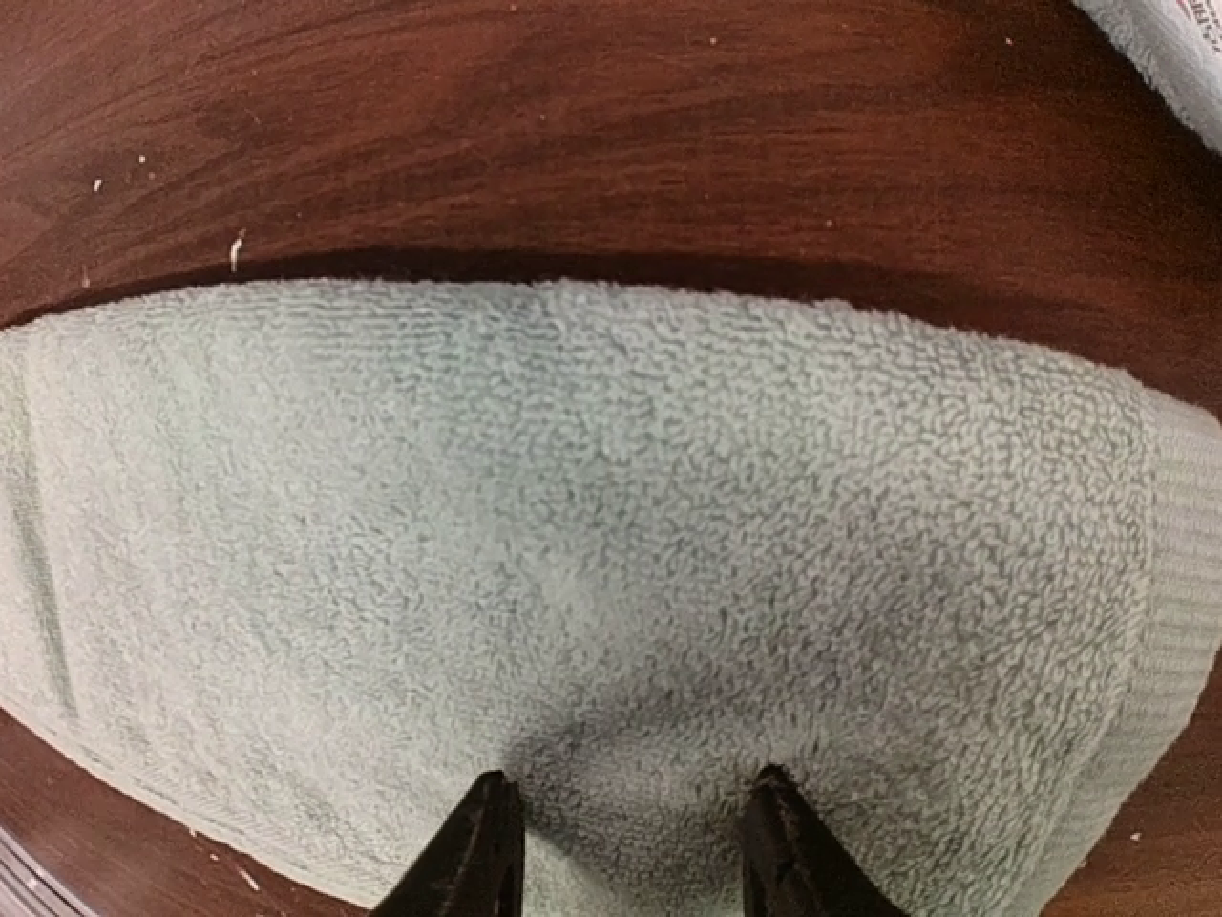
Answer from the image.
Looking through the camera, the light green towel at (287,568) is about 10.5 cm away.
